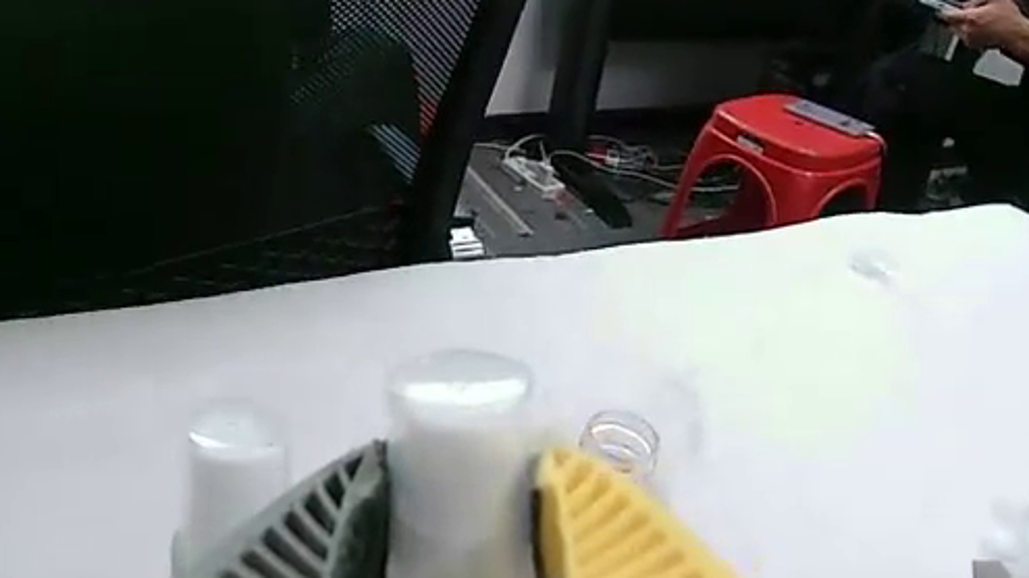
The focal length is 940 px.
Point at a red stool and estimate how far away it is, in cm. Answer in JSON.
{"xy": [803, 167], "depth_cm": 169.8}
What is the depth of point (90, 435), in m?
0.45
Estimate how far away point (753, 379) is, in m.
0.56
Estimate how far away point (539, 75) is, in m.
2.43
